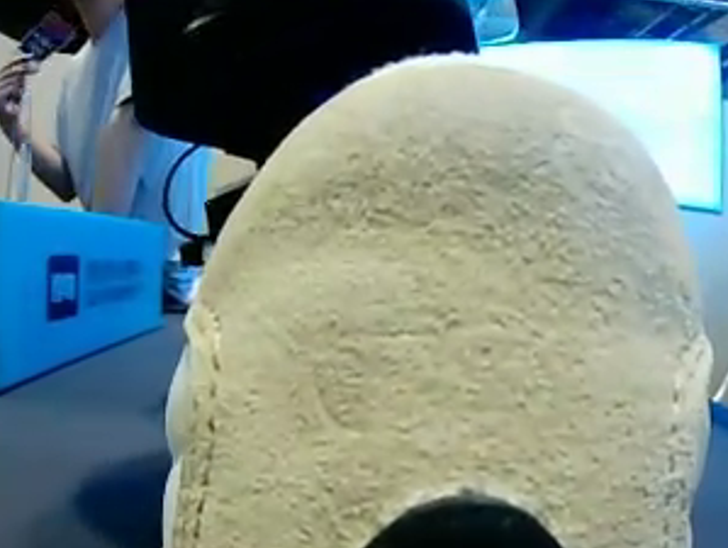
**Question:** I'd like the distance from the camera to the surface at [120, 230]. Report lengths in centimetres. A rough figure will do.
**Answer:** Around 53 cm.

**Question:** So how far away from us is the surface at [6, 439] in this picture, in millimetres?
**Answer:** 230 mm.

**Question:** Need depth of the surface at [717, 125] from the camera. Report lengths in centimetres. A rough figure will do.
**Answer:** The depth is 144 cm.

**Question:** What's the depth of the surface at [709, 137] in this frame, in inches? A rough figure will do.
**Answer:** Its depth is about 57 in.

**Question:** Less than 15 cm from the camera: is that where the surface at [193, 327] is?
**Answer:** Yep.

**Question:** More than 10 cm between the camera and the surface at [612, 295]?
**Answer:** Nope.

